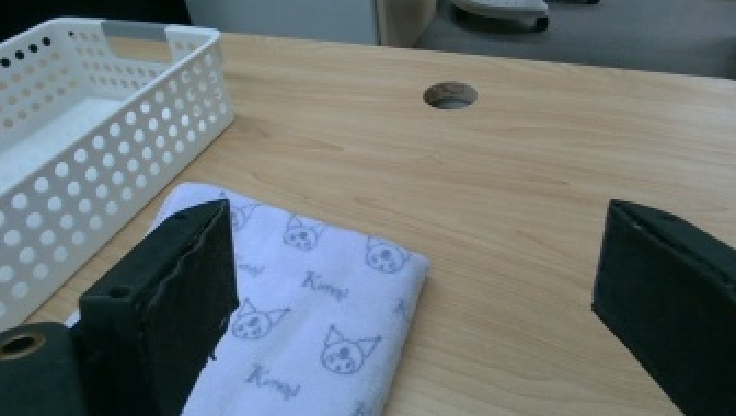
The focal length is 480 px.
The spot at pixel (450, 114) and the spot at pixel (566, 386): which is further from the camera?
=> The spot at pixel (450, 114).
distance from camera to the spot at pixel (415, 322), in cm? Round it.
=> Approximately 27 centimetres.
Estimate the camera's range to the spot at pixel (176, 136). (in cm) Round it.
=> Approximately 37 centimetres.
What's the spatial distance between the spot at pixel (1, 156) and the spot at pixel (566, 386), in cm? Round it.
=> Approximately 50 centimetres.
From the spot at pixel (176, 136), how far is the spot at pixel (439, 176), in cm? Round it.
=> Approximately 21 centimetres.
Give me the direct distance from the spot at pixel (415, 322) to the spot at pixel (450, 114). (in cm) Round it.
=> Approximately 21 centimetres.
